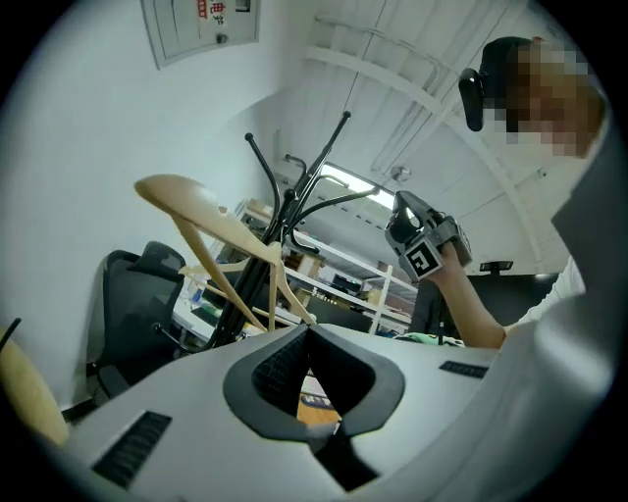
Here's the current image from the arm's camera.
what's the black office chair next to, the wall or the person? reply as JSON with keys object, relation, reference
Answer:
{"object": "black office chair", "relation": "next to", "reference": "wall"}
Looking at this photo, would you say the point at (379, 151) is nearer to the camera than the point at (304, 196)?
Answer:
Nope.
Let me know the depth of the point at (429, 231). Roughly is fine. Tell me briefly.
Answer:
About 205 mm from the camera.
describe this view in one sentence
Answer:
A fisheye view of an indoor workspace with a light wooden chair, a black coat stand, shelving in the back, and a person on the right holding up a device with a black-and-white marker on it.
Give me the depth of the rack at (294, 211). Roughly is fine. Tell me briefly.
Answer:
Looks like 347 mm.
The point at (422, 137) vs the point at (333, 162): is the first one nearer the camera?
Answer:
Yep.
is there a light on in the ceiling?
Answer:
Yes, it's on.
